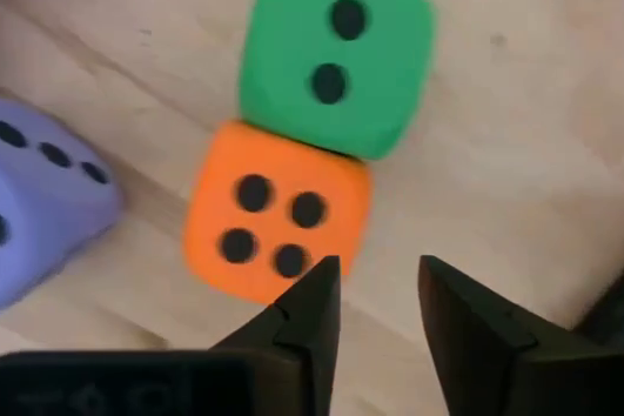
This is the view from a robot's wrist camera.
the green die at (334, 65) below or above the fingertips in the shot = above
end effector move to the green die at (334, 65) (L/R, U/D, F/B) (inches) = left: 0.5, up: 2.2, forward: 2.6
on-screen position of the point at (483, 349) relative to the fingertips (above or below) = below
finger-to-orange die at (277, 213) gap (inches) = 2.7
